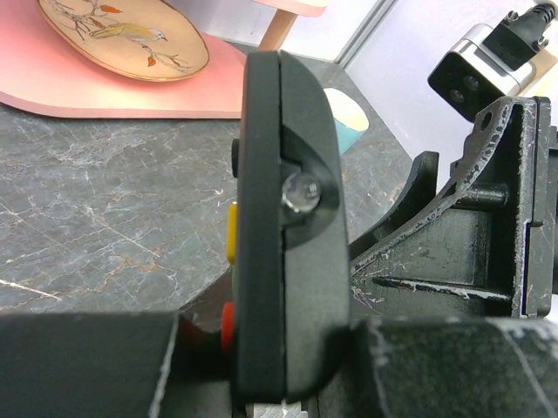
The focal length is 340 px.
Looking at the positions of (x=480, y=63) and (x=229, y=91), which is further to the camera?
(x=229, y=91)

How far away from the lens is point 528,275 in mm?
126

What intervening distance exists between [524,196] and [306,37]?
0.765m

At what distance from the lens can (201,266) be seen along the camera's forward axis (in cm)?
35.4

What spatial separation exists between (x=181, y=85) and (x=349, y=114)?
0.233 metres

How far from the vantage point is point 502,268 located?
0.425ft

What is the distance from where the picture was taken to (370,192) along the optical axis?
1.973ft

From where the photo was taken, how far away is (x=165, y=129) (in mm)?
435

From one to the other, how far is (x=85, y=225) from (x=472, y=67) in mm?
328

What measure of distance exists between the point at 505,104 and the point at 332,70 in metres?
0.763

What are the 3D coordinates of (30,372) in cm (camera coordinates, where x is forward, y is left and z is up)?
(2.9, 2.2, -1.4)

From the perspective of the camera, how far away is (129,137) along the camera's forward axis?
0.400m

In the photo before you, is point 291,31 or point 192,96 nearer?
point 192,96

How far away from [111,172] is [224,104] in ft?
0.624

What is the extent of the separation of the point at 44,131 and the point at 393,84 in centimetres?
72.1

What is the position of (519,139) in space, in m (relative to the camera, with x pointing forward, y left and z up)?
(0.127, -0.088, 0.026)

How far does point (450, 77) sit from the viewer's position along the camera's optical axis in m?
0.194

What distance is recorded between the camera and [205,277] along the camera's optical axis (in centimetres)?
34.8

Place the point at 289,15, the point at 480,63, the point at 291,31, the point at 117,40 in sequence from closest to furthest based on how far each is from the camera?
the point at 480,63
the point at 117,40
the point at 289,15
the point at 291,31

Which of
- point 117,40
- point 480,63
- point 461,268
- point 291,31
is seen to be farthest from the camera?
point 291,31

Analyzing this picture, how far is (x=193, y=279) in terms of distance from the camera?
0.341m

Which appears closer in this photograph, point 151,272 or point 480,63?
point 480,63

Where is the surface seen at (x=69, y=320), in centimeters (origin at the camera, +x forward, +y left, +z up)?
(3.1, 2.0, -1.0)
